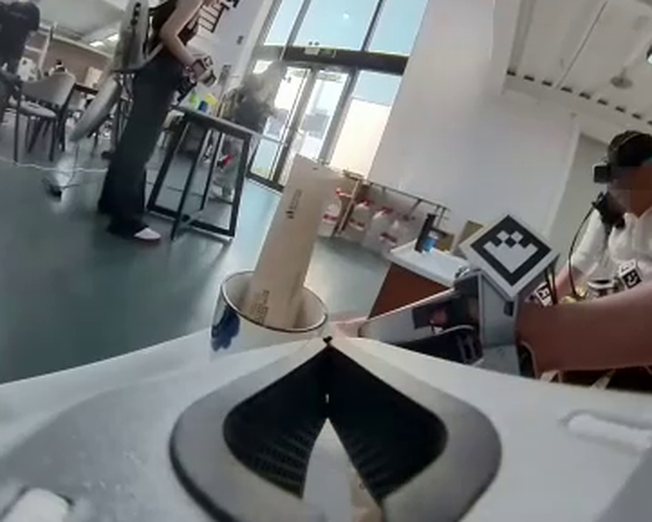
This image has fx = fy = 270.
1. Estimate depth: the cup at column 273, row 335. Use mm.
174 mm
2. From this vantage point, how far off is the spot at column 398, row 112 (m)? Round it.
3.20 m
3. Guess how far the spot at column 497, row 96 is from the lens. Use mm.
2618 mm
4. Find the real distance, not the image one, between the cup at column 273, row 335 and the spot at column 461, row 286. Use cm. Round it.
16 cm
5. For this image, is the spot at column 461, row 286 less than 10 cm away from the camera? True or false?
false
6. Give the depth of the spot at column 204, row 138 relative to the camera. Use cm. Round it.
140 cm
